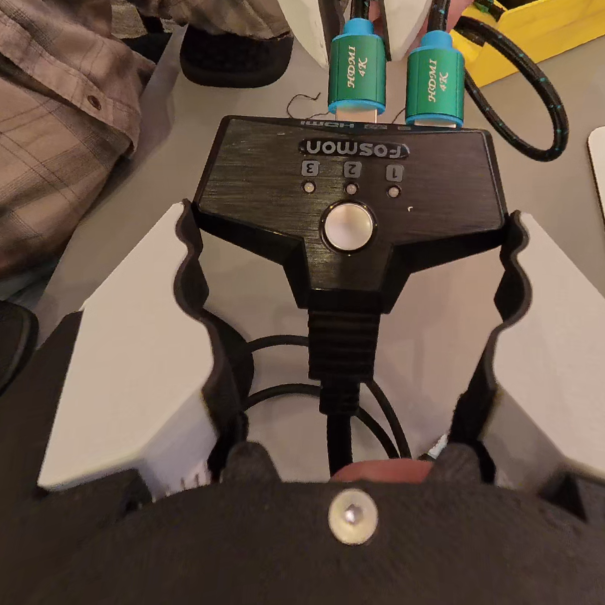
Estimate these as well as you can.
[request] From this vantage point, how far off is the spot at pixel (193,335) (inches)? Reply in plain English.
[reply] The camera is 3.3 inches from the spot at pixel (193,335).
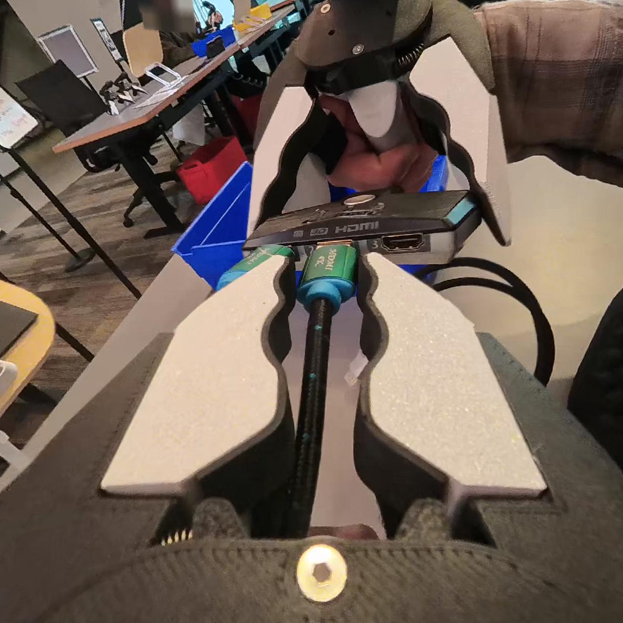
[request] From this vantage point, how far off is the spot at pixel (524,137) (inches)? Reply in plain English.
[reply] The camera is 10.6 inches from the spot at pixel (524,137).
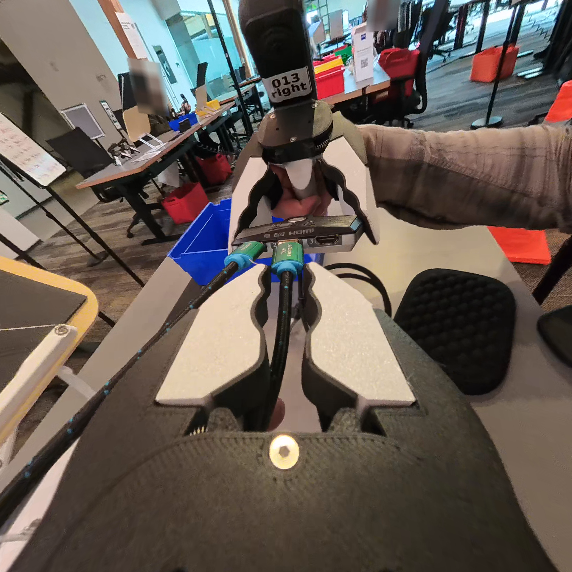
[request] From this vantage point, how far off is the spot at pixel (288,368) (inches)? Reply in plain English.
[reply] The camera is 13.8 inches from the spot at pixel (288,368).
